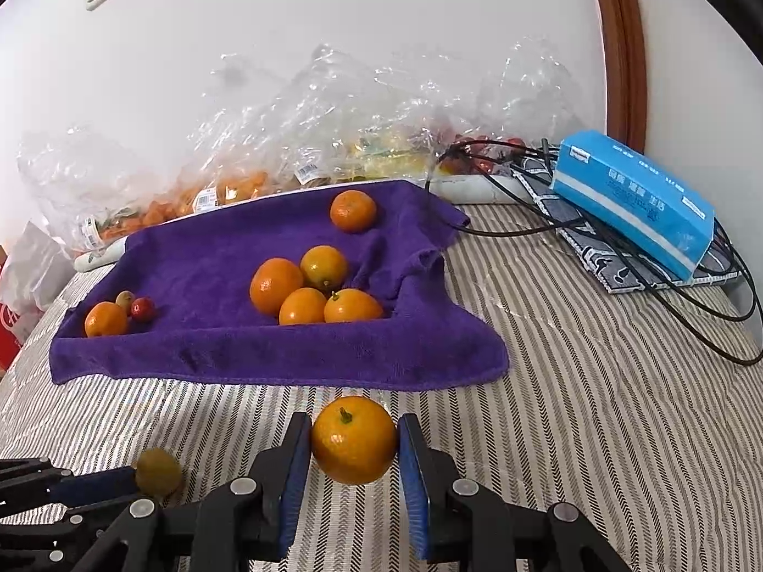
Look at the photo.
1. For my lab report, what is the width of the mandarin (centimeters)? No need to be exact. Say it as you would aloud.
Three centimetres.
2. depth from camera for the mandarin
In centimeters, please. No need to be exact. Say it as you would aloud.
Ten centimetres.
